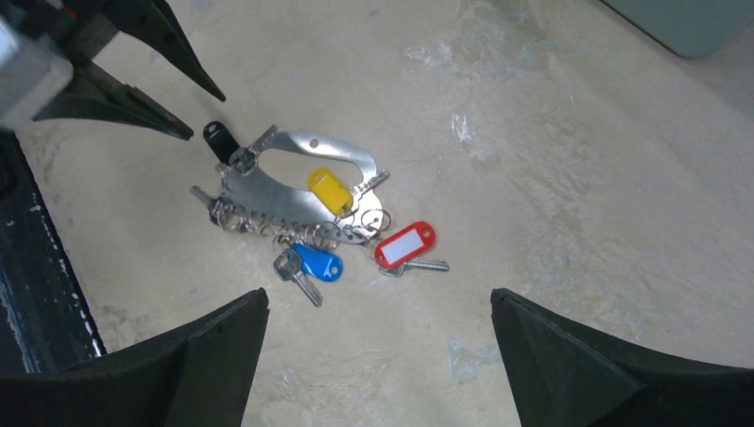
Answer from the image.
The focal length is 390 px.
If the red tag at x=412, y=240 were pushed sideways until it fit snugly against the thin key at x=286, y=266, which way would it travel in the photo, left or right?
left
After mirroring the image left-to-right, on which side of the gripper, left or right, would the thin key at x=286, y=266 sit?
right
